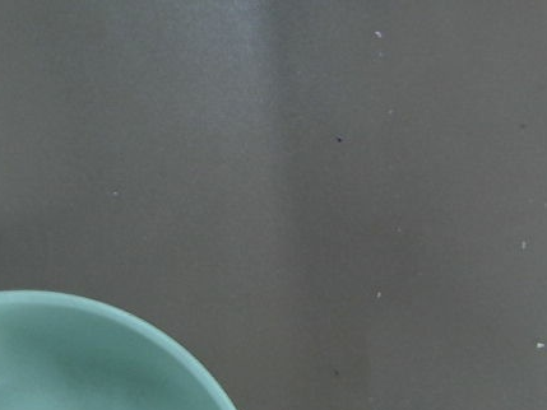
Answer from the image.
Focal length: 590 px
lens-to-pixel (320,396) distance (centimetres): 20.9
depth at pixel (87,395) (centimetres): 20.1
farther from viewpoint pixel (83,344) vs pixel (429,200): pixel (429,200)
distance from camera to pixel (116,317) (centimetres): 15.8
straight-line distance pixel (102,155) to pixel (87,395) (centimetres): 8.6
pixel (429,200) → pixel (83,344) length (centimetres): 13.1
